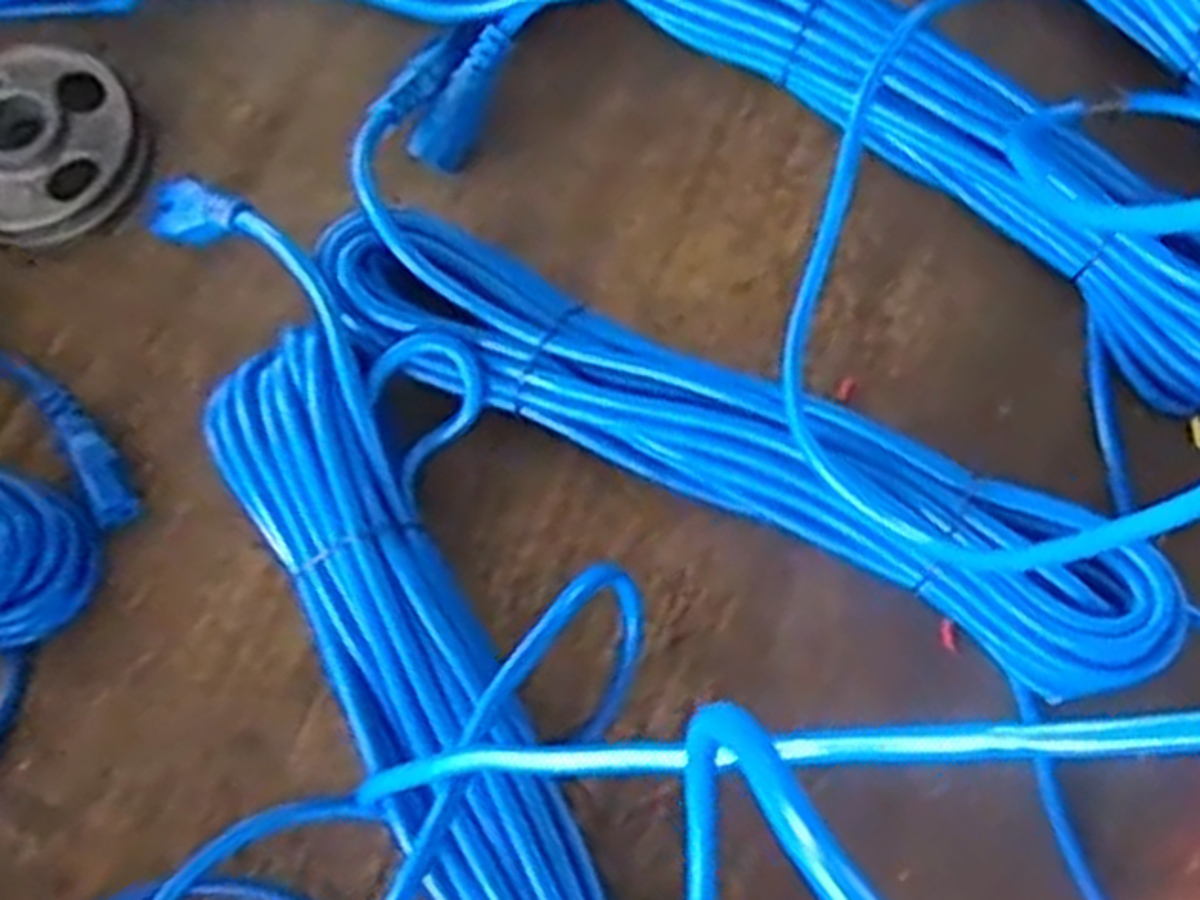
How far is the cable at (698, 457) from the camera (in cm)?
51.4
